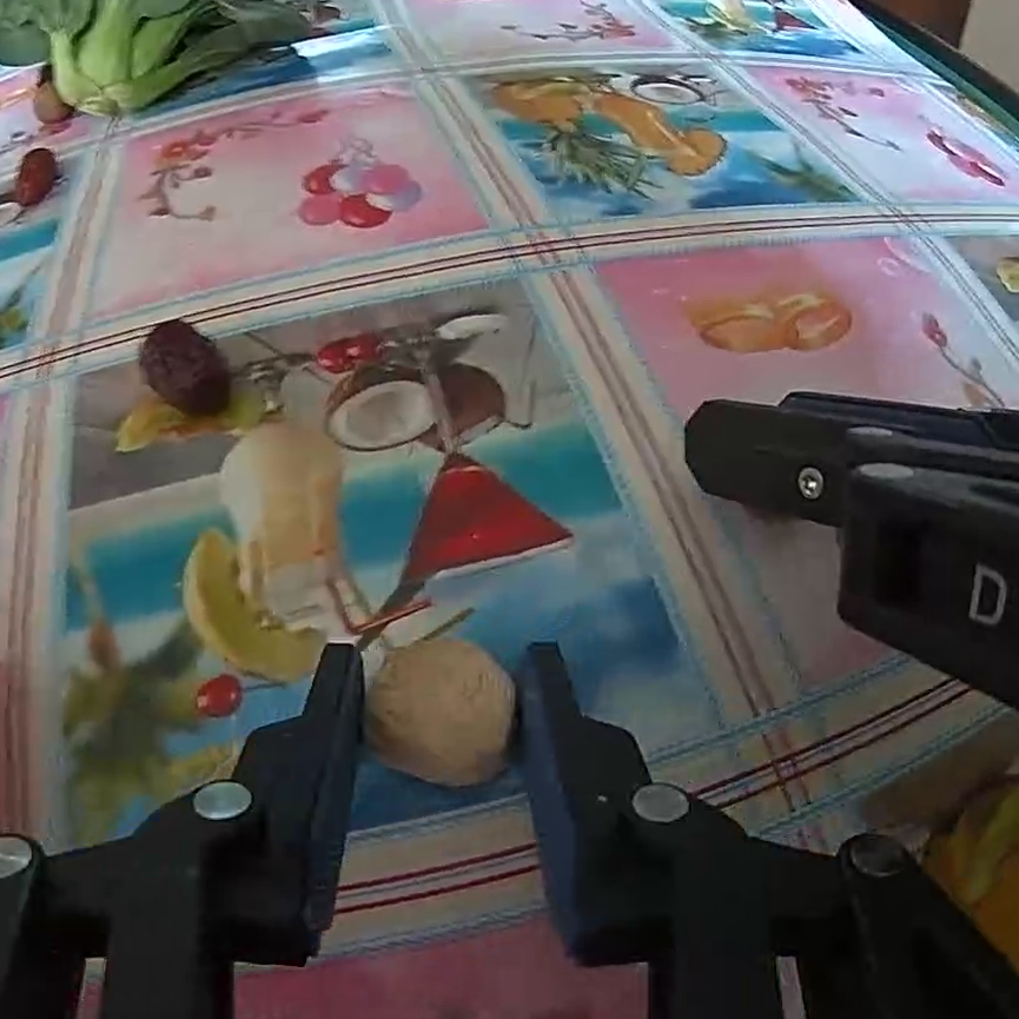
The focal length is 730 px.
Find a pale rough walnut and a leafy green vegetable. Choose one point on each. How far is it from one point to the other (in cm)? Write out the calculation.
Pale rough walnut: pixel (439, 706), depth ≈ 11.0 cm
Leafy green vegetable: pixel (125, 10), depth ≈ 24.4 cm
Offset in the image plane ≈ 27.7 cm
Depth offset = 24.4 − 11.0 = 13.4 cm
Distance = √(offset in the image plane² + depth offset²) = √(27.7² + 13.4²) = 30.8 cm
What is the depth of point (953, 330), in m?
0.18
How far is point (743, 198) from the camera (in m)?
0.22
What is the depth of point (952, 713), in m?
0.12
